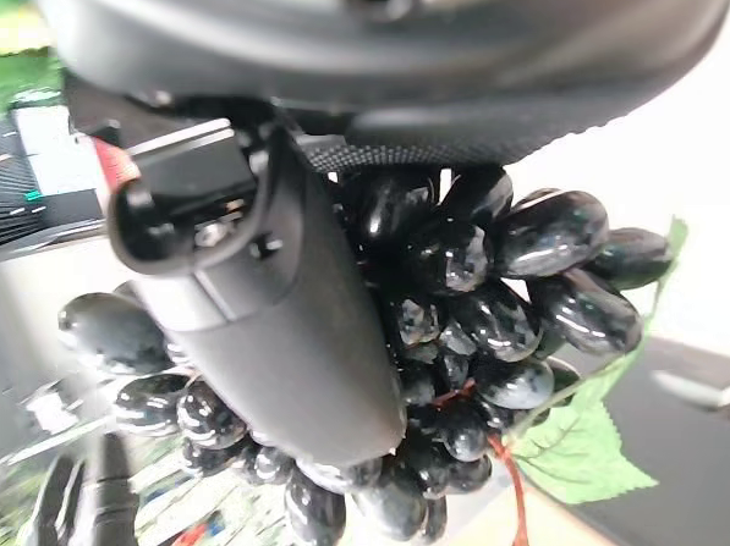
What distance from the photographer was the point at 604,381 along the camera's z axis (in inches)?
6.11

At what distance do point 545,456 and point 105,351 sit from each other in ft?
0.664

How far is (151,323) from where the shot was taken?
0.306 ft

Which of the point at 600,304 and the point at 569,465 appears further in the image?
the point at 569,465

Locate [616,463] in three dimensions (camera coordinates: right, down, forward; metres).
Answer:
(0.138, 0.105, 0.196)

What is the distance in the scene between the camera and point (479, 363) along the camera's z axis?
0.112 m

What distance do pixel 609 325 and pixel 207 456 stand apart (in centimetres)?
12.3

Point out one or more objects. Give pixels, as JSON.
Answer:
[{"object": "green leaf", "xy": [575, 448]}]

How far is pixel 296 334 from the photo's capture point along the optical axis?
62 millimetres

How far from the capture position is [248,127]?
55mm

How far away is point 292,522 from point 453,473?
5.3 centimetres

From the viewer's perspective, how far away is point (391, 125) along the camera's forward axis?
0.195 feet

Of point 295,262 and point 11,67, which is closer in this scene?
point 295,262

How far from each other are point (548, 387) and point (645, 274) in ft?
0.155

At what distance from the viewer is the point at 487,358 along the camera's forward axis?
0.352 ft

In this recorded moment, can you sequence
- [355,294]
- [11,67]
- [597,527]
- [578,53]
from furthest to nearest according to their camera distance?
[597,527] → [11,67] → [355,294] → [578,53]

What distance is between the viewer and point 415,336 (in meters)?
0.087

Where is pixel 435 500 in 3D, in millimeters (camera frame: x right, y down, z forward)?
(25, 80, 126)
